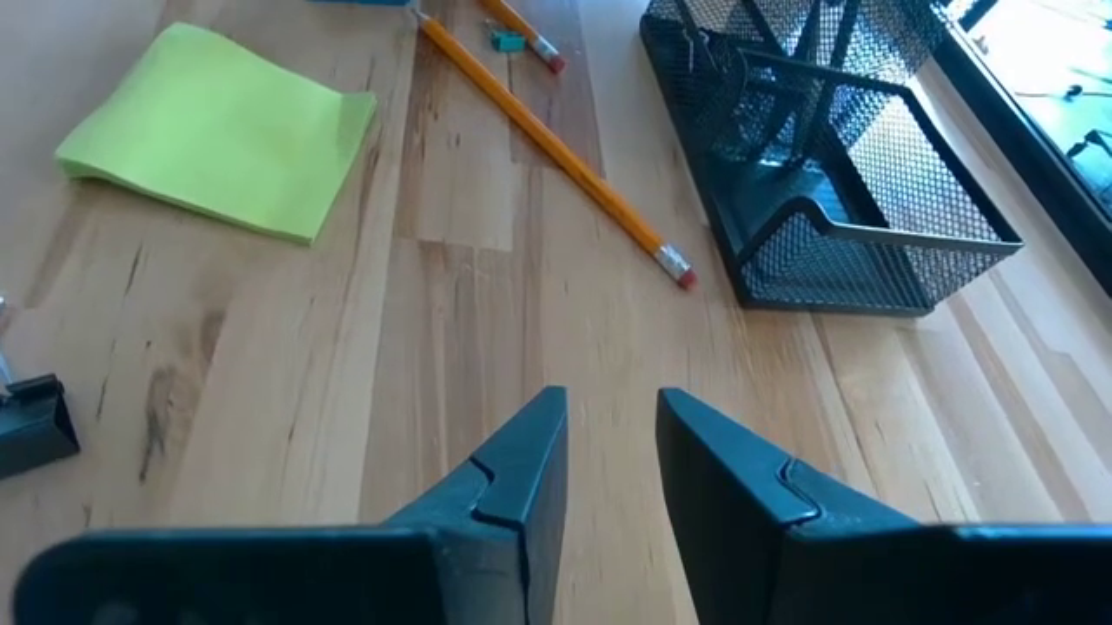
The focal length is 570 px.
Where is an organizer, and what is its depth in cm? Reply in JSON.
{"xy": [808, 172], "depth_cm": 29.7}
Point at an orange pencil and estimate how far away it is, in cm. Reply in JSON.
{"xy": [612, 202], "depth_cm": 23.4}
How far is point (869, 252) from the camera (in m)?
0.209
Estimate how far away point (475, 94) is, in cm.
25.4
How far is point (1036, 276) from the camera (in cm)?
31.8
